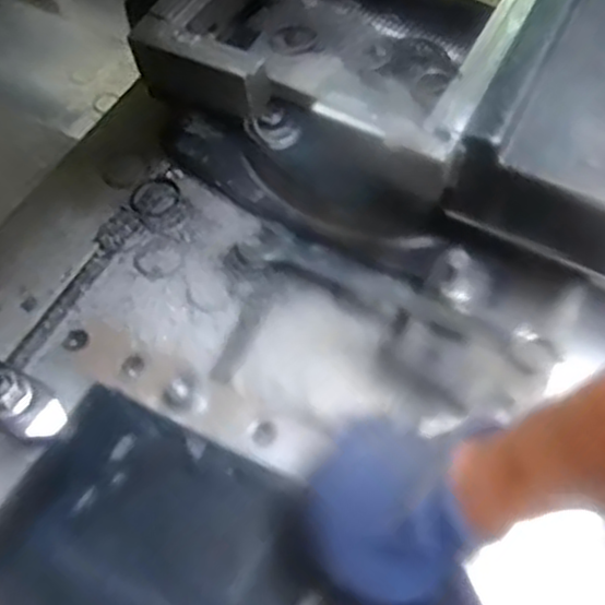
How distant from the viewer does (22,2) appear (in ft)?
4.966

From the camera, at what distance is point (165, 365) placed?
2.249 feet

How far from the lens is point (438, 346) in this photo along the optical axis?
2.072 ft

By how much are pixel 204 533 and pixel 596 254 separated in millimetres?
344

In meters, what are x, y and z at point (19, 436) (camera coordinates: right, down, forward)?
(-0.191, 0.087, 0.620)

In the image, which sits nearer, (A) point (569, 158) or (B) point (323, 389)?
(A) point (569, 158)

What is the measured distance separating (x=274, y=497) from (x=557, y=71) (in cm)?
36.9

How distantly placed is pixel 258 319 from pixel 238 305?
23 millimetres

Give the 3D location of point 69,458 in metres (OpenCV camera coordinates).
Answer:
(-0.155, 0.102, 0.612)

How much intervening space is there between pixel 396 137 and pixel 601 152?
151 mm

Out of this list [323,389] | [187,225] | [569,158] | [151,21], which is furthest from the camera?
[187,225]

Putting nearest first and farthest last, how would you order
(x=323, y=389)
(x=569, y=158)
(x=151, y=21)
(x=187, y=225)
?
1. (x=569, y=158)
2. (x=151, y=21)
3. (x=323, y=389)
4. (x=187, y=225)

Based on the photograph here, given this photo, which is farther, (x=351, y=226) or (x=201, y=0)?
(x=351, y=226)

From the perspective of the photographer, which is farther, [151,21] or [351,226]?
[351,226]

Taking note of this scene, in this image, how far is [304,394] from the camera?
66.9 centimetres

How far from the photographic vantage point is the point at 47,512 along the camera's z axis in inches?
23.62

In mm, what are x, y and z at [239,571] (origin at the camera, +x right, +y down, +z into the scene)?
(-37, 173, 577)

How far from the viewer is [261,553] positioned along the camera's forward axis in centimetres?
58.1

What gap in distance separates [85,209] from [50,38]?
94.1 centimetres

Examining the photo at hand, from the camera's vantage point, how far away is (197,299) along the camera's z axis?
718 millimetres

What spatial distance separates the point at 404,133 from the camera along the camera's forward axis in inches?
21.05

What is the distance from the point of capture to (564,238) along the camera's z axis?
59.2 centimetres

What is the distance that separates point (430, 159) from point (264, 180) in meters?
0.248
